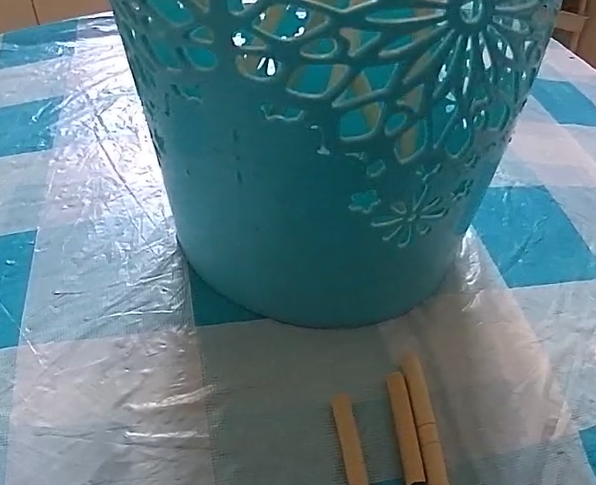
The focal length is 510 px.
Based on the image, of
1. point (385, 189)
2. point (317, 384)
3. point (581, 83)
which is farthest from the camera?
point (581, 83)

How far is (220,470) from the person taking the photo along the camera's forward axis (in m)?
0.12

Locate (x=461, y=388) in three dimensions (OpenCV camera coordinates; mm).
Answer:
(49, 40, 139)

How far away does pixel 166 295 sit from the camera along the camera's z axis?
155 mm

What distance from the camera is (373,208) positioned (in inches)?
4.61

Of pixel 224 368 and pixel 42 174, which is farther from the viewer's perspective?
pixel 42 174

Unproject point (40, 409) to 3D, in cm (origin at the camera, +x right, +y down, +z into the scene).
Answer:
(-7.0, 4.5, 12.0)

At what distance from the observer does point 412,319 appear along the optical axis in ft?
0.51

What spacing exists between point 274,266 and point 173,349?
39 mm

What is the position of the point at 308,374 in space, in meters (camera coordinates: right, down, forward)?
(0.003, 0.036, 0.138)

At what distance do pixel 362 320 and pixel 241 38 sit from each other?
3.54 inches

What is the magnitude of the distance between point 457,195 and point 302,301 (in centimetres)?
5.2

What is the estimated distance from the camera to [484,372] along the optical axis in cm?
14.4

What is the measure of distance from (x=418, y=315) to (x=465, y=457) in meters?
0.05

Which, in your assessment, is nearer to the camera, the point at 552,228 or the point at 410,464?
the point at 410,464

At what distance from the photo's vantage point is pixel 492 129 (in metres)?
0.11

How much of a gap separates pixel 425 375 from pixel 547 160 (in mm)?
156

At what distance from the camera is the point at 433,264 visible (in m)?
0.14

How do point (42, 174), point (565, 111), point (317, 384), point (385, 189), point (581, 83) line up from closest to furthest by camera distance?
point (385, 189), point (317, 384), point (42, 174), point (565, 111), point (581, 83)

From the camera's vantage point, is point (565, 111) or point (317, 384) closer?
point (317, 384)

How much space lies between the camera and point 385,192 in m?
0.11

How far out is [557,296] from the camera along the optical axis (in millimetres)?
170

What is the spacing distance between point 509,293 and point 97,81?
0.23m
